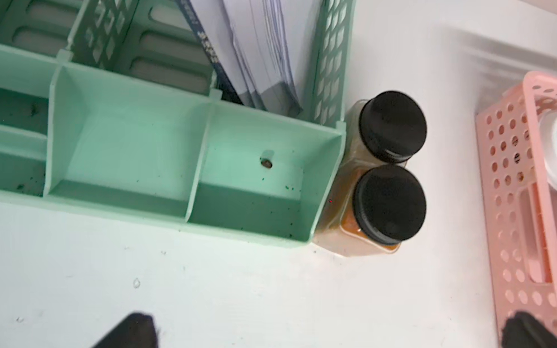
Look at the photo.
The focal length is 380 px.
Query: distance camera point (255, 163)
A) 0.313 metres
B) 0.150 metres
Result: A) 0.313 metres
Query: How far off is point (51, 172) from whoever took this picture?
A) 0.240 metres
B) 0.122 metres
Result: A) 0.240 metres
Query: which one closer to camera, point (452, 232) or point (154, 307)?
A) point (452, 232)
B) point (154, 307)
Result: B) point (154, 307)
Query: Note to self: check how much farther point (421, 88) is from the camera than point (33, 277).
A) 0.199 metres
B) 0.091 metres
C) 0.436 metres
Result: B) 0.091 metres
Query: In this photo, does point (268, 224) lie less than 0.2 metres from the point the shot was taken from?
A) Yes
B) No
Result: B) No
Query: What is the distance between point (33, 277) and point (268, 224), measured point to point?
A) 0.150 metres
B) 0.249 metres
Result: A) 0.150 metres
